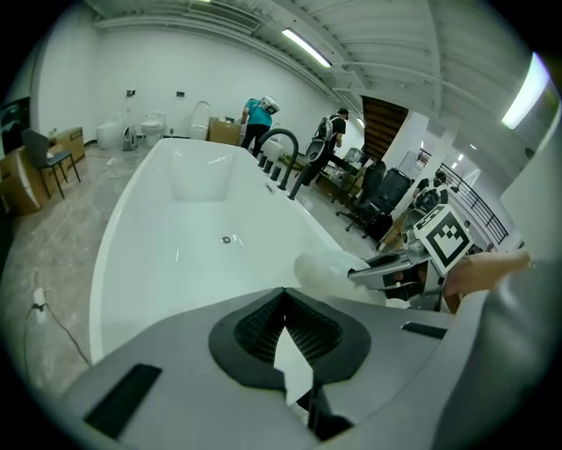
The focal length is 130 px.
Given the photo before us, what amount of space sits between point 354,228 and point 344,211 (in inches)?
19.55

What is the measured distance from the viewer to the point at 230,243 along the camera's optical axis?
0.846 metres

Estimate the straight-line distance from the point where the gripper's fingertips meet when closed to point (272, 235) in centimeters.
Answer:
60.4

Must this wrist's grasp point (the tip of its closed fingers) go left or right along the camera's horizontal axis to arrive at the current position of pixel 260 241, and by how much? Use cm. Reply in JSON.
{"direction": "left", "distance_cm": 14.0}

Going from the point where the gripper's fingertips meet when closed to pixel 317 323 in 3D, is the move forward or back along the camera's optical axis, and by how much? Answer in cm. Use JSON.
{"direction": "back", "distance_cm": 4.1}

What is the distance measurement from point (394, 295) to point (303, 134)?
15.312ft

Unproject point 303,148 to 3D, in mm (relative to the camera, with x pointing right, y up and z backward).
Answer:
(715, 2553, -4106)

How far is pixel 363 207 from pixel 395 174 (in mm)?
1523

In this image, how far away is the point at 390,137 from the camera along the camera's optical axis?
273.5cm

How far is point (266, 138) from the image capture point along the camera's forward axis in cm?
48.4

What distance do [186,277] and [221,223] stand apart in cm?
46.5

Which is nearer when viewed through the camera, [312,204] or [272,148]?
[312,204]

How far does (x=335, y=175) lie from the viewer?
2.988m

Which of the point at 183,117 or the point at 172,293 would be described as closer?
the point at 172,293

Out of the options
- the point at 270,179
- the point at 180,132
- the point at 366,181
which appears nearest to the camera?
the point at 270,179

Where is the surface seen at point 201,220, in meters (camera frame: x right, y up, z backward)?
(-0.587, 0.032, -0.882)

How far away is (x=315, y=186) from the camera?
9.972 ft

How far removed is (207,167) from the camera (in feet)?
3.202

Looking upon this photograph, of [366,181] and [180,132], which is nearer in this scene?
[366,181]

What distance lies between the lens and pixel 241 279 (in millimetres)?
692

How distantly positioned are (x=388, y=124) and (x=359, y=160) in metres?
1.325

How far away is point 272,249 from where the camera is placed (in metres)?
0.712

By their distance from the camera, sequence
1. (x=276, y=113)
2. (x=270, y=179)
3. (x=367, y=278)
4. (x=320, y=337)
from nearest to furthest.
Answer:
1. (x=320, y=337)
2. (x=367, y=278)
3. (x=270, y=179)
4. (x=276, y=113)

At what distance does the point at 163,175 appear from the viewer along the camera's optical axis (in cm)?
74.4

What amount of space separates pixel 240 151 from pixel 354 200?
174.4 centimetres

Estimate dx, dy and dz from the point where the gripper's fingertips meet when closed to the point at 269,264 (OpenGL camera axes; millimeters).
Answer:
(-81, -169, -617)

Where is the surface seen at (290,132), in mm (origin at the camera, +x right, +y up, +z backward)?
(34, 391, -496)
